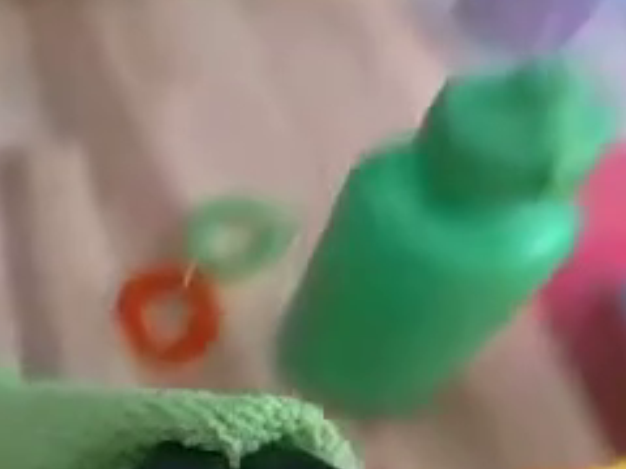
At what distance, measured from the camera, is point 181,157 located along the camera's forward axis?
45.3 cm

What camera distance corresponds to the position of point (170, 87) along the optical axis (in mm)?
484

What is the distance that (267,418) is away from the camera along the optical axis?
10.0 cm

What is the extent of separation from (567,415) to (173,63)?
27.3cm

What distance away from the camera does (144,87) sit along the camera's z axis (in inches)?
18.87

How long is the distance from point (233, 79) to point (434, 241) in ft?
0.745

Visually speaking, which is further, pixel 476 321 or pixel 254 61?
pixel 254 61

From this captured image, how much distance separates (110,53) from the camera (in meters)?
0.490

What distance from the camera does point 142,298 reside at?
15.35 inches

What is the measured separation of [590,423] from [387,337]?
0.121 metres

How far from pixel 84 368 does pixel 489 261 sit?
0.553 ft

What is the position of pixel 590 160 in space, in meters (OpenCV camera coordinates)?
(0.083, -0.022, 0.295)

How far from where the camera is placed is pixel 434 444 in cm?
38.3

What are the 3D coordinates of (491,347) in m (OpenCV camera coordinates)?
(0.080, 0.053, 0.422)

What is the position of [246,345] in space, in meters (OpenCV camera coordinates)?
(-0.030, 0.050, 0.393)

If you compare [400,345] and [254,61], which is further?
[254,61]

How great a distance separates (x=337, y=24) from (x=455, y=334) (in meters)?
0.273

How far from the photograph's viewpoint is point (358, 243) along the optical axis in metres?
0.328

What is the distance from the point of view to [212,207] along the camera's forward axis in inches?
17.21

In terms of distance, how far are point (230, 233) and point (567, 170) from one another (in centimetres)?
18.2
